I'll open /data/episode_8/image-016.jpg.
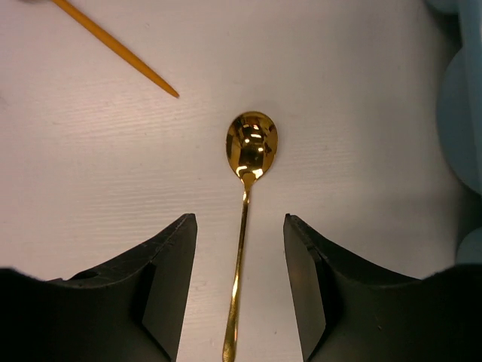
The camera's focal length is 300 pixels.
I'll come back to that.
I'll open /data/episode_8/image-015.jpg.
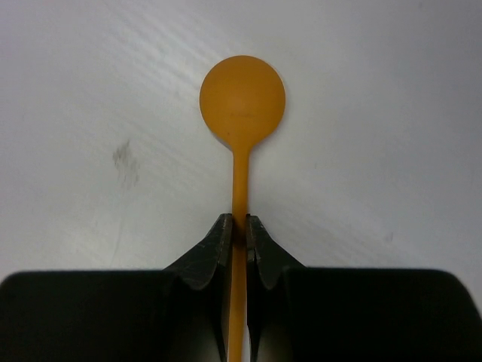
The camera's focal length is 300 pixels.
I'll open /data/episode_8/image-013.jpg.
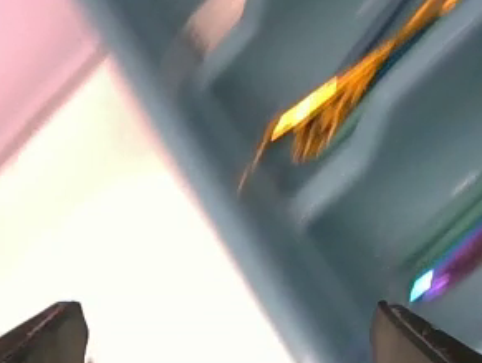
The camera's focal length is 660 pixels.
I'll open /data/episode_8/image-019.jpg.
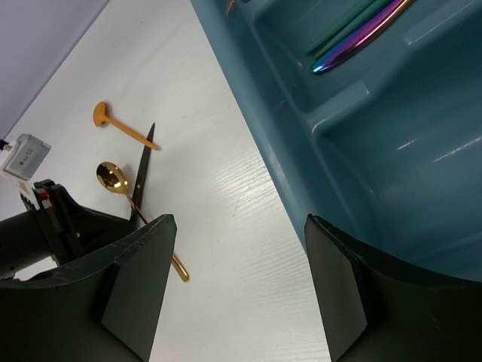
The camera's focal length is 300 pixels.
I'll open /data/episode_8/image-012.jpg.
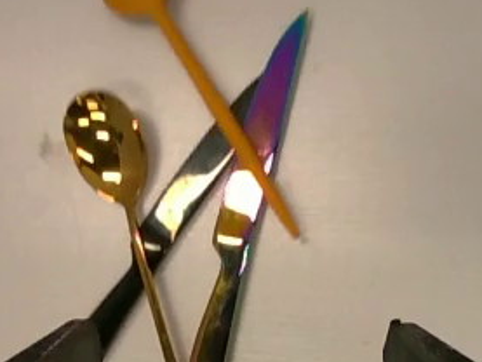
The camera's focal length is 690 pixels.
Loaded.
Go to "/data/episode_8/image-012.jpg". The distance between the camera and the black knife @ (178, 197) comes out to 33.0 cm.
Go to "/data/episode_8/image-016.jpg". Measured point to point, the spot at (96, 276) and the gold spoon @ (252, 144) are 16.5 cm apart.
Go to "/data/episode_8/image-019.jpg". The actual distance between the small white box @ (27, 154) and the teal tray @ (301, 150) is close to 26.5 cm.
